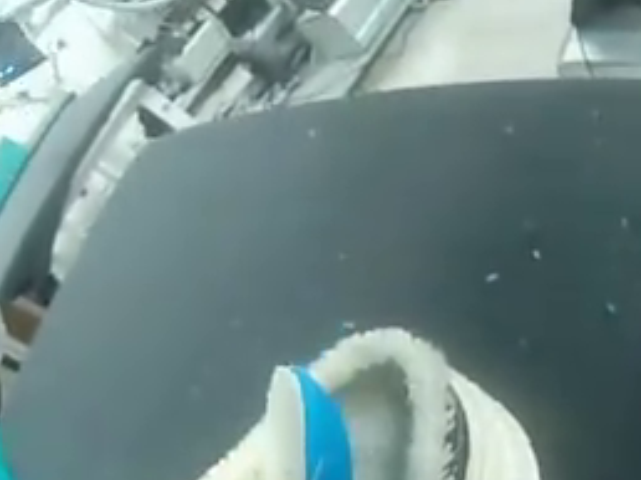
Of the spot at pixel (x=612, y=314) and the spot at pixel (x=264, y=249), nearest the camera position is the spot at pixel (x=612, y=314).
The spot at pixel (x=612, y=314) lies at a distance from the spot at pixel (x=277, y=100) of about 2069 millimetres.
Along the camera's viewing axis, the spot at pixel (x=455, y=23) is 1740 millimetres out.
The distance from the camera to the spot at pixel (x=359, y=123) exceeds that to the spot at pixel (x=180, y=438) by 50 millimetres.
